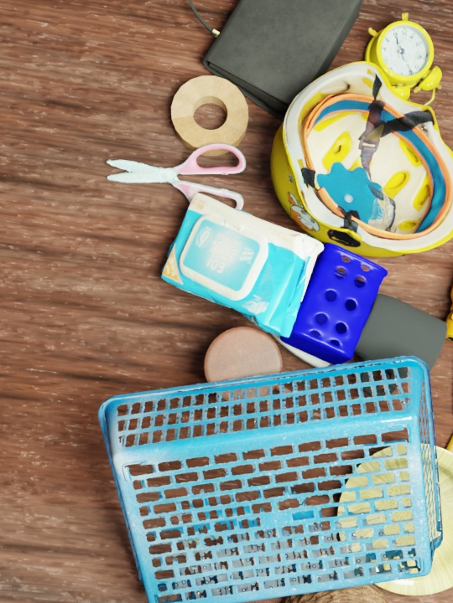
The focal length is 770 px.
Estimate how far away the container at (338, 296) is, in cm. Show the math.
Opposite edges: (358, 254), (306, 359)
Real span across the view: about 13.7 cm
Span in pixels = sqrt((358 - 306)^2 + (359 - 254)^2) = 117 px
Depth = focal length * real span / span in pixels = 770 * 13.7 / 117 = 90.2 cm
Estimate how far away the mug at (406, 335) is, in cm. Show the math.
Opposite edges: (364, 324), (439, 355)
Real span across the view: about 9.8 cm
Span in pixels = sqrt((439 - 364)^2 + (355 - 324)^2) = 81 px
Depth = focal length * real span / span in pixels = 770 * 9.8 / 81 = 93.2 cm
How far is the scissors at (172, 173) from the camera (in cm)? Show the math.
Opposite edges: (107, 177), (243, 203)
Real span across the view: about 17.0 cm
Span in pixels = sqrt((243 - 107)^2 + (203 - 177)^2) = 138 px
Depth = focal length * real span / span in pixels = 770 * 17.0 / 138 = 94.9 cm
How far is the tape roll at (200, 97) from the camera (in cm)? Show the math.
Opposite edges: (170, 112), (248, 112)
Real span across the view: about 9.7 cm
Span in pixels = 248 - 170 = 78 px
Depth = focal length * real span / span in pixels = 770 * 9.7 / 78 = 95.8 cm
